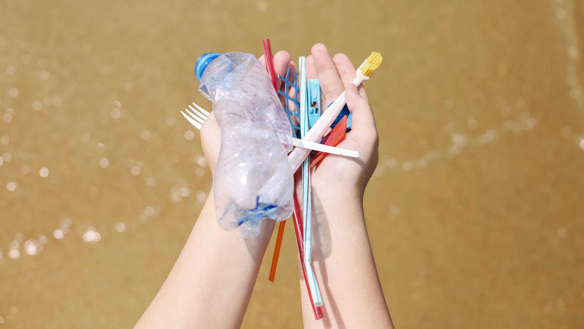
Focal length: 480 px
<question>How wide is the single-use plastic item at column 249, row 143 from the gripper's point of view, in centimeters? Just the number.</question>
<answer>5.5</answer>
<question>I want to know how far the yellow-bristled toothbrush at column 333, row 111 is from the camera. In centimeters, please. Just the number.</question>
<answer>43.2</answer>
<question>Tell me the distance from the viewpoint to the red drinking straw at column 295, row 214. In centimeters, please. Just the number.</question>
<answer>39.6</answer>
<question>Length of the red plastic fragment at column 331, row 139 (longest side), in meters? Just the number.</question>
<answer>0.053</answer>
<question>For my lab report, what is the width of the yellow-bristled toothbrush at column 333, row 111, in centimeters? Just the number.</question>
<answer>1.1</answer>
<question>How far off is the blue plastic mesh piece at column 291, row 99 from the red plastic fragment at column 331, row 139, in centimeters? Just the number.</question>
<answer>6.4</answer>
